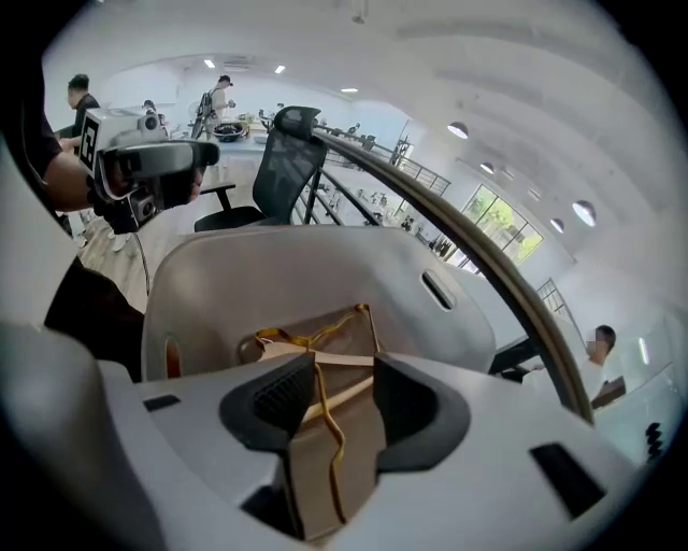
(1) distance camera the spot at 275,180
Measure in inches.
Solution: 34.4 inches
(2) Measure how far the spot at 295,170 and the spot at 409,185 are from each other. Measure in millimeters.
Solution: 631 millimeters
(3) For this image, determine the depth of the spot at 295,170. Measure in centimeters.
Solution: 78.1 centimeters
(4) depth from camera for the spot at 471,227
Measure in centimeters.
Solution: 35.2 centimeters
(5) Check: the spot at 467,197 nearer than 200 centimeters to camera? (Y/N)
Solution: N
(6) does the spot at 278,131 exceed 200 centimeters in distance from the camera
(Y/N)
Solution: N
